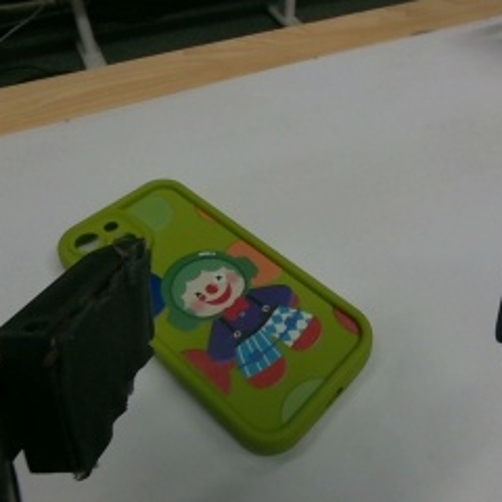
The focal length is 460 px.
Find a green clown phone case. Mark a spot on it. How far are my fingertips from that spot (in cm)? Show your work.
Where the fingertips would meet: pixel (323, 281), depth ≈ 11.4 cm
Green clown phone case: pixel (260, 341), depth ≈ 19.6 cm
Ahead = object depth − fingertip depth = 19.6 − 11.4 = 8.2 cm
Right of the fingertips ≈ -2.0 cm
Down from the fingertips ≈ 3.2 cm
Total distance = √(ahead² + right² + down²) = √(8.2² + (-2.0)² + 3.2²) = 9.0 cm
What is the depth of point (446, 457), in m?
0.180
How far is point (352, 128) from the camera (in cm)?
31.6
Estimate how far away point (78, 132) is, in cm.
30.0
